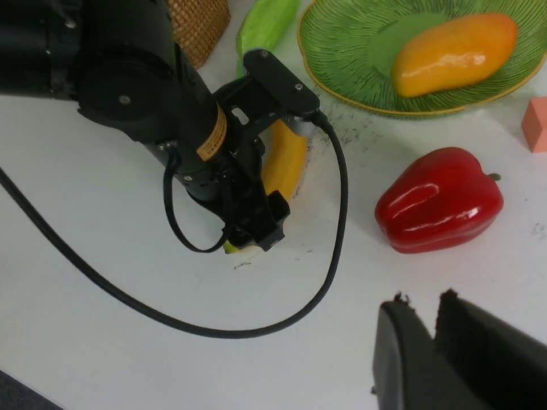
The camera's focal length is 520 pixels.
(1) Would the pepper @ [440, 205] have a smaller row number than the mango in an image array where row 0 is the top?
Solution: no
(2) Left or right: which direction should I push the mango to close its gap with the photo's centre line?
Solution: left
